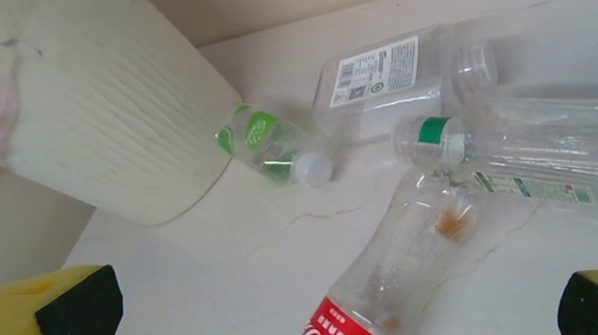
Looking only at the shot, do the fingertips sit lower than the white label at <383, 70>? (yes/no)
yes
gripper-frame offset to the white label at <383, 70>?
right: 0.040 metres / down: 0.066 metres / forward: 0.319 metres
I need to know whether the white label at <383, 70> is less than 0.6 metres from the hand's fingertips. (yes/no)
yes
